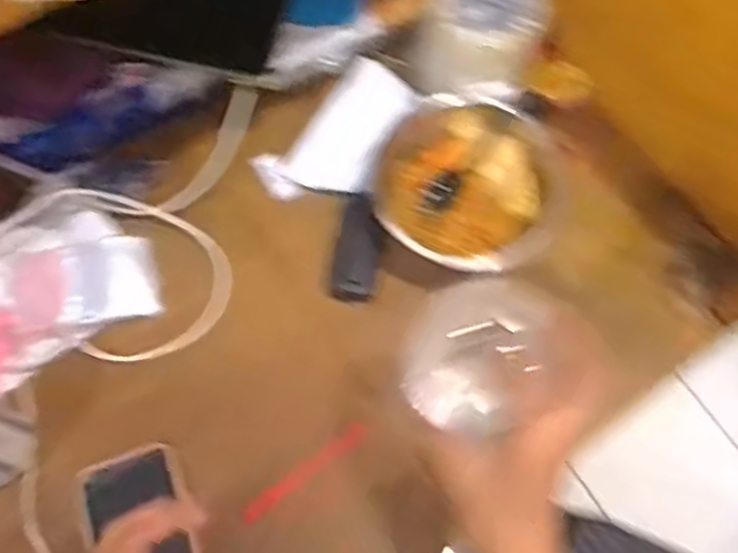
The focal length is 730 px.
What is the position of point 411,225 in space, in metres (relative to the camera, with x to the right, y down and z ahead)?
(0.042, -0.051, 0.717)

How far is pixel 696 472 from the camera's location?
1.42 m

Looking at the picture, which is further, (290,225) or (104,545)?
(290,225)

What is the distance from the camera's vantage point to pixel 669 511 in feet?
4.75

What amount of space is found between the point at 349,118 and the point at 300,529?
40.4 centimetres

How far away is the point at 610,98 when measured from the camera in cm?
76.1

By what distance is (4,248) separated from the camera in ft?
2.19

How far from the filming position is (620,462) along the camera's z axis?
146.9 centimetres

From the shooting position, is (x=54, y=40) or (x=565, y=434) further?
(x=54, y=40)

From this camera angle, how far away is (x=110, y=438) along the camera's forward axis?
25.39 inches

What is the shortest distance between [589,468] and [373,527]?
3.151 ft

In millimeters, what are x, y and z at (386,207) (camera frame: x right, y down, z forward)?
(18, -68, 712)

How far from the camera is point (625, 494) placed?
4.833 ft

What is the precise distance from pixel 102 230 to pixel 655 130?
554 millimetres

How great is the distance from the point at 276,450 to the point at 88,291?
0.730 ft

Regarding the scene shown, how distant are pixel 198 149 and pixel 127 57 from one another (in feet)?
0.34

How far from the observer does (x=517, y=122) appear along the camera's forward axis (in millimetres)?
689

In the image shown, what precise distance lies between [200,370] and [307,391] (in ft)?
0.33

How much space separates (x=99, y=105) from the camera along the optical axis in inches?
26.44

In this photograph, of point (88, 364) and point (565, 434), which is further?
point (88, 364)

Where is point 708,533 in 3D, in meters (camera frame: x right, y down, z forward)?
(0.650, 0.489, 1.422)
